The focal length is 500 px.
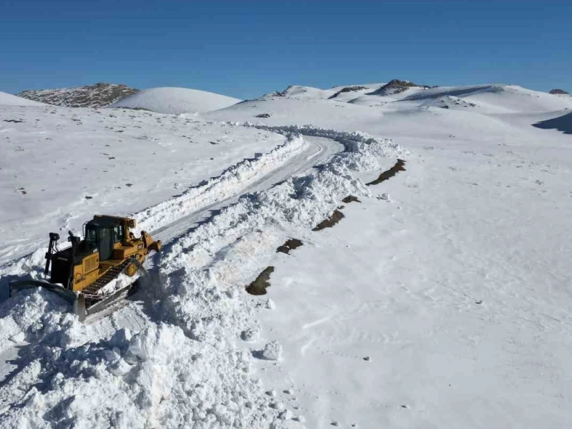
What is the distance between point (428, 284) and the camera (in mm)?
16123

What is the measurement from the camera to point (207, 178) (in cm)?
2383

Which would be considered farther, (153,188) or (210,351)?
(153,188)

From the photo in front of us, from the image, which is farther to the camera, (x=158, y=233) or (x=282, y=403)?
(x=158, y=233)

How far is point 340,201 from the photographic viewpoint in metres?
21.7

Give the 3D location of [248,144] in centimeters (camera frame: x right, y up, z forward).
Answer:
(-259, 483, 3424)

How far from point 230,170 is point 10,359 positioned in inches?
678

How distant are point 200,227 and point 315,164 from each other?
14.4 m

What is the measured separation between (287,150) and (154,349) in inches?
977

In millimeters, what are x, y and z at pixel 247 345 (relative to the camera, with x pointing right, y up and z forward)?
(-831, -2739, 10742)

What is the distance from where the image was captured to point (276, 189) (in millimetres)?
20318

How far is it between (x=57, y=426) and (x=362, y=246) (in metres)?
12.8

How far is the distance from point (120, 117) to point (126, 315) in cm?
3366

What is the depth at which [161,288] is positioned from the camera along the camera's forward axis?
1190 centimetres

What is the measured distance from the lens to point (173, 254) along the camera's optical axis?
14.0m

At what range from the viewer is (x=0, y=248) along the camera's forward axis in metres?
14.3

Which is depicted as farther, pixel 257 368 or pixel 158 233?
pixel 158 233

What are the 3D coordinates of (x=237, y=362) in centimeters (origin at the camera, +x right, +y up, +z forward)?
(-93, -276, 957)

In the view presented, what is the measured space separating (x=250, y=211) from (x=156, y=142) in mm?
15108

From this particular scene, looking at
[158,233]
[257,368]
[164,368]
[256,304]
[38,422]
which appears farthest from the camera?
[158,233]

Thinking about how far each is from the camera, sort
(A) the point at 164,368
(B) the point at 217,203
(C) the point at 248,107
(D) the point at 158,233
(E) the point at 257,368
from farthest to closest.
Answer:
1. (C) the point at 248,107
2. (B) the point at 217,203
3. (D) the point at 158,233
4. (E) the point at 257,368
5. (A) the point at 164,368

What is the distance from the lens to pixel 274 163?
1128 inches

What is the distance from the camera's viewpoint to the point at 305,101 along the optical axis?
7347 cm
